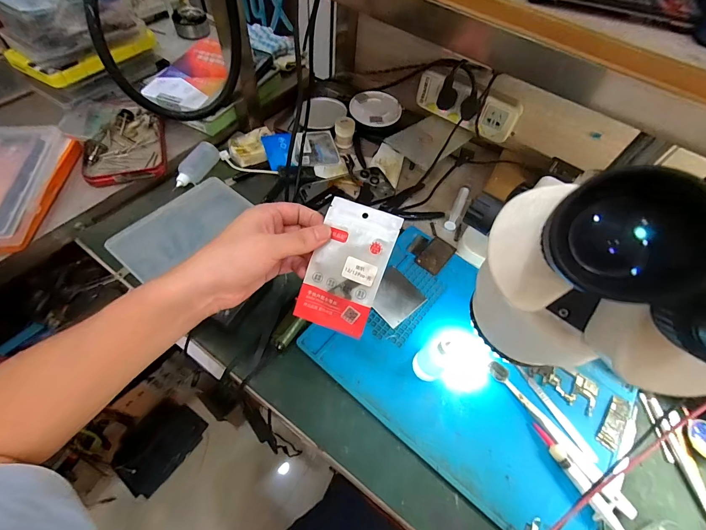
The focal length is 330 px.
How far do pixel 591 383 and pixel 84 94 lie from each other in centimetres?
81.7

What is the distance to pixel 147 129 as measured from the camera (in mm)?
521

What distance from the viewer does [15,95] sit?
521 mm

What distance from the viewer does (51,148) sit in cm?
43.8

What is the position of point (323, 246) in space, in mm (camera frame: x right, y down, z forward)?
(-27, -17, 308)

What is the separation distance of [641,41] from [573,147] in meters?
0.342

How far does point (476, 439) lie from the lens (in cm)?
35.8

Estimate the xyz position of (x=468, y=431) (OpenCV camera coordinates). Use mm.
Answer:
(125, 181, 362)

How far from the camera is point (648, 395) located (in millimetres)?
396

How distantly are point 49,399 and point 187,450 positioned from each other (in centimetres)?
85.1

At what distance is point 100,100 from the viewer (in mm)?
527

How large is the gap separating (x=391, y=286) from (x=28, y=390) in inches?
14.28

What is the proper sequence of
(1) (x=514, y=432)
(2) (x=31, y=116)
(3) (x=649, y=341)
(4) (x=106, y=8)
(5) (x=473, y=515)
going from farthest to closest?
1. (2) (x=31, y=116)
2. (4) (x=106, y=8)
3. (1) (x=514, y=432)
4. (5) (x=473, y=515)
5. (3) (x=649, y=341)

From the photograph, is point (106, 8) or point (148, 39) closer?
point (106, 8)

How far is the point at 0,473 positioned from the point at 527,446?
45.4cm

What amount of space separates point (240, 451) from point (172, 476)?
0.607 ft

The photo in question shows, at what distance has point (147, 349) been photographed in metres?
0.276

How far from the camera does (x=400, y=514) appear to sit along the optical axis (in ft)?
1.042

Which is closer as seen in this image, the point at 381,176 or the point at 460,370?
the point at 460,370

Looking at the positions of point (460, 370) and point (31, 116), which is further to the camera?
point (31, 116)

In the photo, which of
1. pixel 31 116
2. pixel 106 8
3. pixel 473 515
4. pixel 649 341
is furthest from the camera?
pixel 31 116

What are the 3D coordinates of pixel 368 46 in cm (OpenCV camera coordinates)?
(3.1, -44.8, 68.3)

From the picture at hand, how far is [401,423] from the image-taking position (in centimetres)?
36.1
